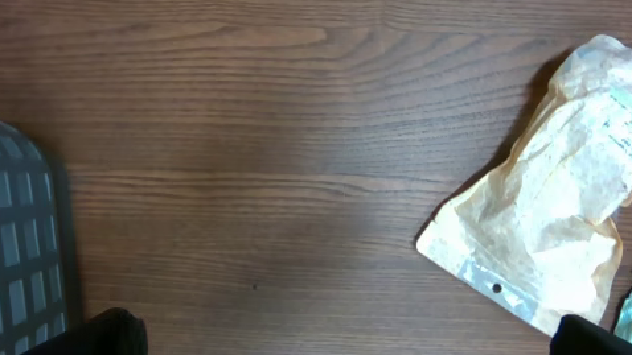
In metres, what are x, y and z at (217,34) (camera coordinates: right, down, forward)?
(-0.081, -0.119, 0.365)

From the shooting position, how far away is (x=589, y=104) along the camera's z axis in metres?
0.299

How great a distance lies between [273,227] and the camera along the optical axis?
0.365m

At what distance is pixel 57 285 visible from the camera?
12.75 inches

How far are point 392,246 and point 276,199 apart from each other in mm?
105

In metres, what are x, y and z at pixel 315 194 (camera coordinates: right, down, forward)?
(0.000, 0.015, 0.363)

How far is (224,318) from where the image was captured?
0.369 m

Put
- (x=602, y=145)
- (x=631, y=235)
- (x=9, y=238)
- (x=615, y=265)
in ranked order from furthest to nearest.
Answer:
(x=631, y=235), (x=615, y=265), (x=602, y=145), (x=9, y=238)

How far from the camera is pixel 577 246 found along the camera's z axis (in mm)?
318

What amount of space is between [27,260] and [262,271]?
6.47 inches

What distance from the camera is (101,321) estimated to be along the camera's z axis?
8.7cm

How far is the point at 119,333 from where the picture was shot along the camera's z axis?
0.092 metres

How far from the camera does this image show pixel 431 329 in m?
0.361

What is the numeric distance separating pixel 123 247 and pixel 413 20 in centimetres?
31.0

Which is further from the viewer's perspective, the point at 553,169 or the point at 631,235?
the point at 631,235

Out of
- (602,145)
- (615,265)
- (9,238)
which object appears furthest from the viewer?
(615,265)

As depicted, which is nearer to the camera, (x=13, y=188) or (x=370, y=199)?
(x=13, y=188)

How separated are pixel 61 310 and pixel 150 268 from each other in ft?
0.227

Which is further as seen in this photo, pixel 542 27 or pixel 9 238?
pixel 542 27

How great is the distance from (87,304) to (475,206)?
13.16 inches

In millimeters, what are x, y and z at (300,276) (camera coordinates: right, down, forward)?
(-12, 84, 365)

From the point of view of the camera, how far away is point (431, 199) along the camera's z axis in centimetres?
35.9

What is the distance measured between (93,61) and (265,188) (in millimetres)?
178
